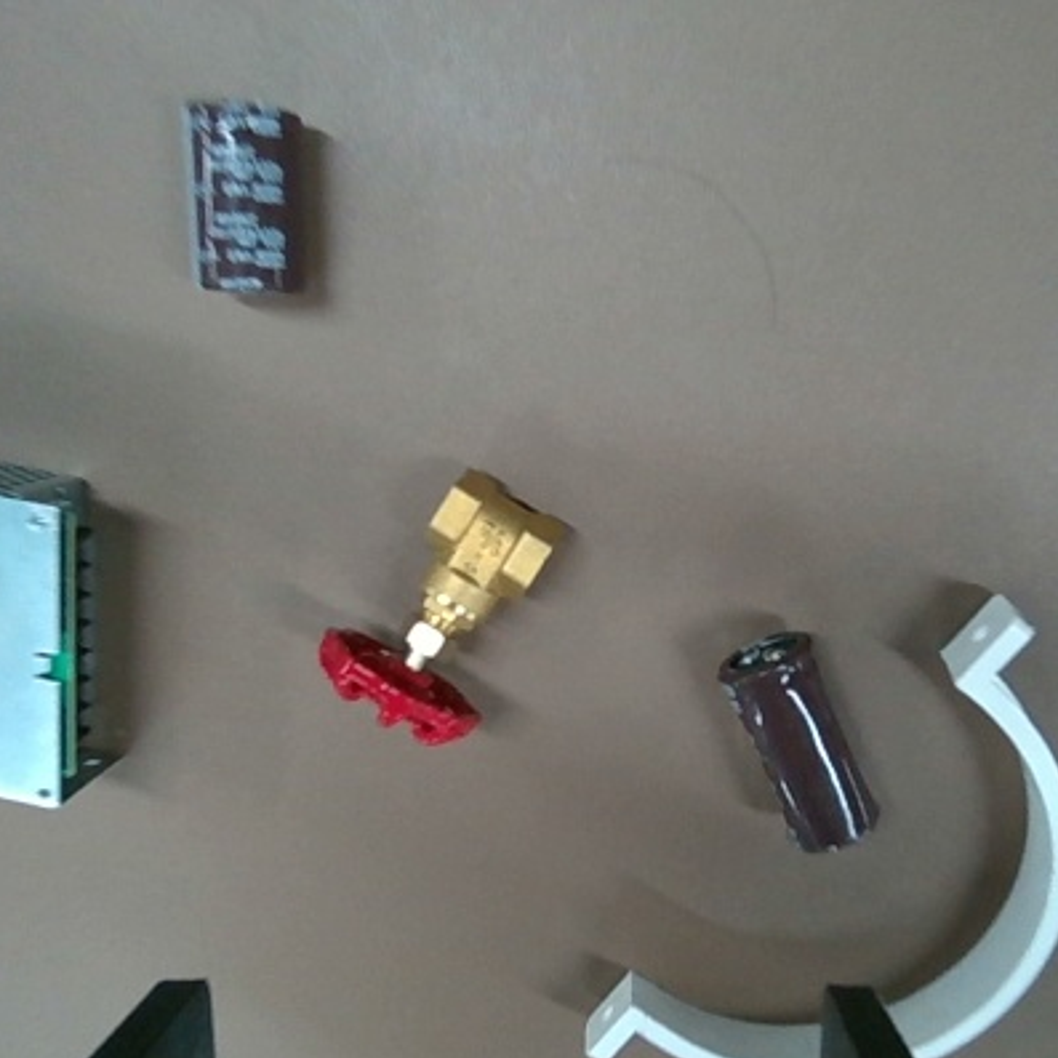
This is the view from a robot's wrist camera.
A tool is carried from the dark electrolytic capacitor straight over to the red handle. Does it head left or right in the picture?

Left.

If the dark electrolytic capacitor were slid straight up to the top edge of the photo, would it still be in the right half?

Yes.

